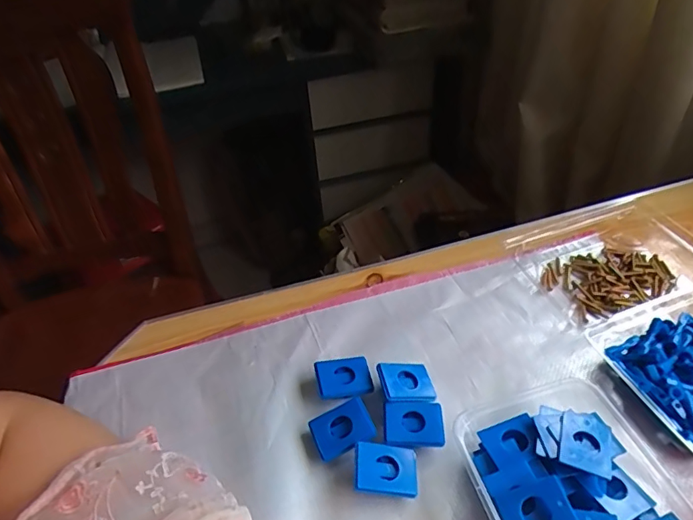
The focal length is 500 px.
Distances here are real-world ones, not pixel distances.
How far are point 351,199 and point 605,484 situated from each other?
1078mm

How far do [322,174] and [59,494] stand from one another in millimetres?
1035

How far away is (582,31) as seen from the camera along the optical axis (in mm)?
767

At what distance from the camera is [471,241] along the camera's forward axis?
1.764 feet

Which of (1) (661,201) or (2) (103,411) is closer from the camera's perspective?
(2) (103,411)

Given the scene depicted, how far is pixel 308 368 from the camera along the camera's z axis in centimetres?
42.2

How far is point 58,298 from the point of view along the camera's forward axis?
3.221ft

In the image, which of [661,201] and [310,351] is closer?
[310,351]

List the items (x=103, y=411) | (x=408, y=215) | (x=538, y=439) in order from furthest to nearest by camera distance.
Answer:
(x=408, y=215) → (x=103, y=411) → (x=538, y=439)

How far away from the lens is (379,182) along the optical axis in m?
1.319

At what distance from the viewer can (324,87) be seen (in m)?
1.113

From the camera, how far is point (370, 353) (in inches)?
17.17

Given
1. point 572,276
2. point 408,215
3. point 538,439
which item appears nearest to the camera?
point 538,439

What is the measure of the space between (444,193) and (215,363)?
915mm

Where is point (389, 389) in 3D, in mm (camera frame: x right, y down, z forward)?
(33, 100, 385)

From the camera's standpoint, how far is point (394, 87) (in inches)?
44.68

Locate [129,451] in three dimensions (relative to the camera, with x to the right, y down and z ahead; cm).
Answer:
(-13.8, 12.1, 31.6)

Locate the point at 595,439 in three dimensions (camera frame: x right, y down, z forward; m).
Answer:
(0.169, 0.122, 0.337)

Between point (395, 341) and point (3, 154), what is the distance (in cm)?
83.7

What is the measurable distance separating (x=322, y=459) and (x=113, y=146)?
101.8cm

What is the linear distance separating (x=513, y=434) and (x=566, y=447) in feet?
0.113

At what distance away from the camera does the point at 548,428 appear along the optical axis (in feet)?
1.132

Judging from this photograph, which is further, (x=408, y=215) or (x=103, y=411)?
(x=408, y=215)
